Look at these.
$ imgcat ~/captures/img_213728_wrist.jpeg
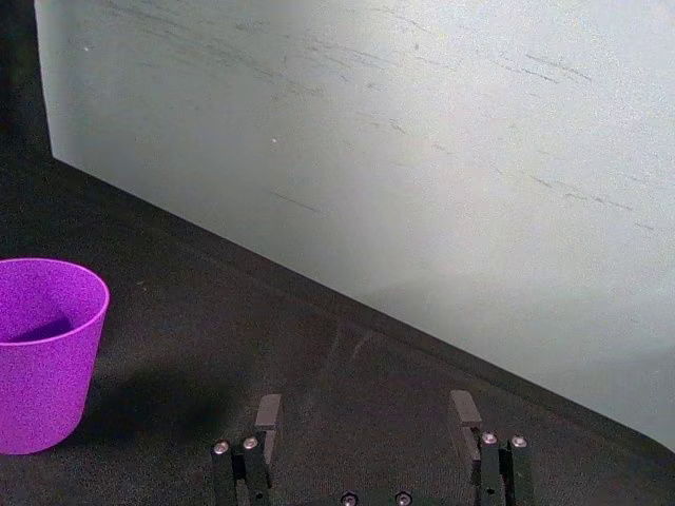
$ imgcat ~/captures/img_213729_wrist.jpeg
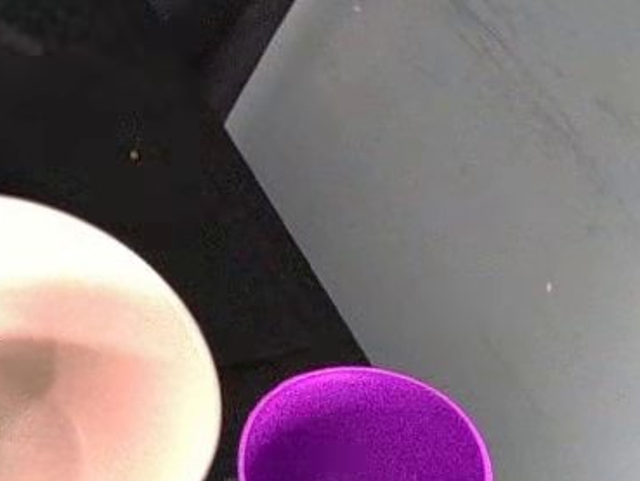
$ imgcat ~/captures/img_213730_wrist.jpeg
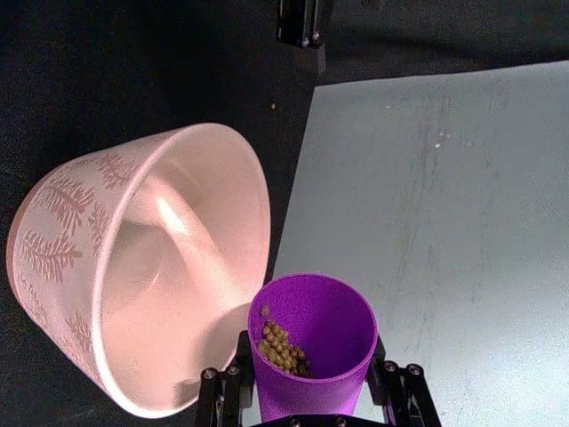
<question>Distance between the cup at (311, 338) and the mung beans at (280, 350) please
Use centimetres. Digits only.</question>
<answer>1.6</answer>
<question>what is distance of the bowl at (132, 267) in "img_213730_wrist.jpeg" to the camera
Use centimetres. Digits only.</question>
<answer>21.3</answer>
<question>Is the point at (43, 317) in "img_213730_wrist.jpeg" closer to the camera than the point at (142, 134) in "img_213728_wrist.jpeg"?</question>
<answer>yep</answer>
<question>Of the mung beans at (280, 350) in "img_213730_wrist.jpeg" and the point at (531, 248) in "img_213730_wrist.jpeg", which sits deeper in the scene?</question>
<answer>point at (531, 248) in "img_213730_wrist.jpeg"</answer>
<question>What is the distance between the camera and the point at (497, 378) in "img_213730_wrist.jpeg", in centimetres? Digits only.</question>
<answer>59.6</answer>
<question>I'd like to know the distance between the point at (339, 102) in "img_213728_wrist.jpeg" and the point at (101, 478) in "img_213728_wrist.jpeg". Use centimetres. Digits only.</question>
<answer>58.5</answer>
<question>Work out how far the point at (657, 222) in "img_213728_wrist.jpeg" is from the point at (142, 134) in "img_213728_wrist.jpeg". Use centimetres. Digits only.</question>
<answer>88.9</answer>
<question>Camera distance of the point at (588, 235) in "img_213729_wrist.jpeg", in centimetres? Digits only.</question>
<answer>68.0</answer>
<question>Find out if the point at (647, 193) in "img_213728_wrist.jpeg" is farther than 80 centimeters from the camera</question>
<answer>nope</answer>
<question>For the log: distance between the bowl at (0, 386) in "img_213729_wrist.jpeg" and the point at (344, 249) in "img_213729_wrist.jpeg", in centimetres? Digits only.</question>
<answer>62.0</answer>
